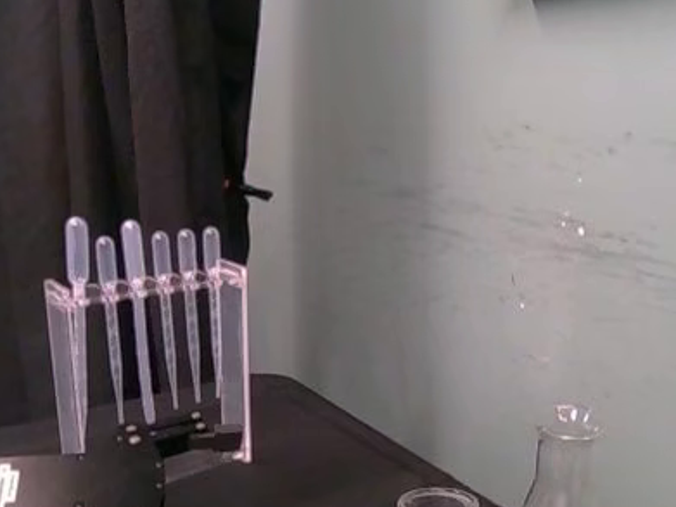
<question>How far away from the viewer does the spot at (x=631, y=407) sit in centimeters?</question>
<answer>74.4 cm.</answer>
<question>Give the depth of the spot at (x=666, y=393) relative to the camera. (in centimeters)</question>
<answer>70.5 cm.</answer>
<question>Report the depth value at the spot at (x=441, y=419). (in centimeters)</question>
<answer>104.4 cm.</answer>
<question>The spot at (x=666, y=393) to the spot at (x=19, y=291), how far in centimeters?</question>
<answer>97.9 cm.</answer>
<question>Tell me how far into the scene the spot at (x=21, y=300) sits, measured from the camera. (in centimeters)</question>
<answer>114.7 cm.</answer>
